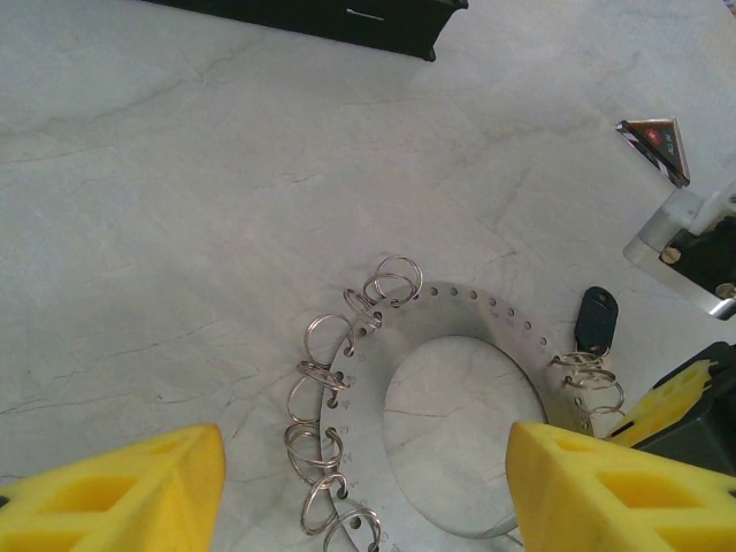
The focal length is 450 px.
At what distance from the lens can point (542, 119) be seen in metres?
0.32

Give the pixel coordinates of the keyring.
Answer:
(461, 329)

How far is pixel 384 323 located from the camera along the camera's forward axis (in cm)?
21.0

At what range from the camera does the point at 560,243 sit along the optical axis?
0.896 ft

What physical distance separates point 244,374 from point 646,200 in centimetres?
30.6

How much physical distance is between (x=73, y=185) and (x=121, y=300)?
0.178 ft

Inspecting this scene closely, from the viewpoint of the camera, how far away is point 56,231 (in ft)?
0.57

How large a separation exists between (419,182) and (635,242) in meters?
0.12

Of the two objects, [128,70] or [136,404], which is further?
[128,70]

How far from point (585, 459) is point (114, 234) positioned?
18.1cm

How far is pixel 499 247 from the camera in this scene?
25.4 cm

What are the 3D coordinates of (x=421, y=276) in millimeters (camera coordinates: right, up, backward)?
(30, 0, -227)

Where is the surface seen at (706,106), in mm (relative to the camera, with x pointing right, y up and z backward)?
(322, 160, -417)

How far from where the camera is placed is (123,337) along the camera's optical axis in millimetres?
168

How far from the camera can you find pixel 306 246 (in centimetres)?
21.1

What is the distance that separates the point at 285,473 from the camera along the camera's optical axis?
17.0 cm

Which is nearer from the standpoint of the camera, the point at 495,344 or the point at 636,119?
the point at 495,344

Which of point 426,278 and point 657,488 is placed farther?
point 426,278
